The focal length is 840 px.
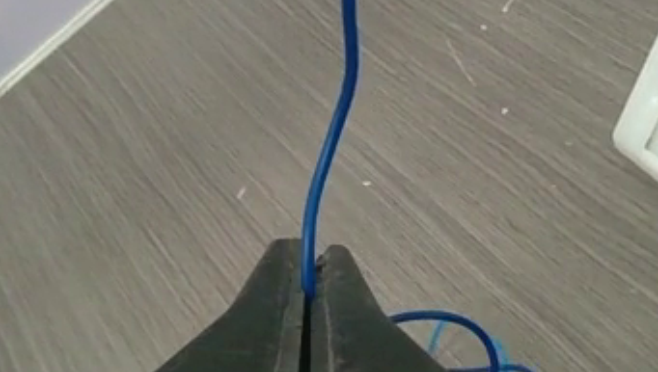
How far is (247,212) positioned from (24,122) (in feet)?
0.673

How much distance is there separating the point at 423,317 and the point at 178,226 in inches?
5.98

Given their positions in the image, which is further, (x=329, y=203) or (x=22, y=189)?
(x=22, y=189)

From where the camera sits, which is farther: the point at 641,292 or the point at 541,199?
the point at 541,199

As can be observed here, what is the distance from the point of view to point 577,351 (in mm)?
319

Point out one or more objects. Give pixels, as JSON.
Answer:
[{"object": "blue cable", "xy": [350, 16]}]

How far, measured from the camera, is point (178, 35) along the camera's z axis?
1.716ft

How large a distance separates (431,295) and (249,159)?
0.135 metres

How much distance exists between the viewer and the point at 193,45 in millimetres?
512

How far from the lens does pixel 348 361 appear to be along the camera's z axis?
90 millimetres

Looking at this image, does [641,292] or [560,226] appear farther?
[560,226]

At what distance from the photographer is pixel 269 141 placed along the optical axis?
44.4 cm

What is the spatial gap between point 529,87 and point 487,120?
0.083 ft

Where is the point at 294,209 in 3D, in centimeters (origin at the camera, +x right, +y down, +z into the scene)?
(-1.7, 1.1, 41.2)

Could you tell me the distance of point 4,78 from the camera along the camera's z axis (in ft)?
1.994

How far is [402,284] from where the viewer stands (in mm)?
366

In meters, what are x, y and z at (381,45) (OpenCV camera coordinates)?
(0.028, -0.076, 0.448)

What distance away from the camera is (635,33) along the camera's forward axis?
15.13 inches
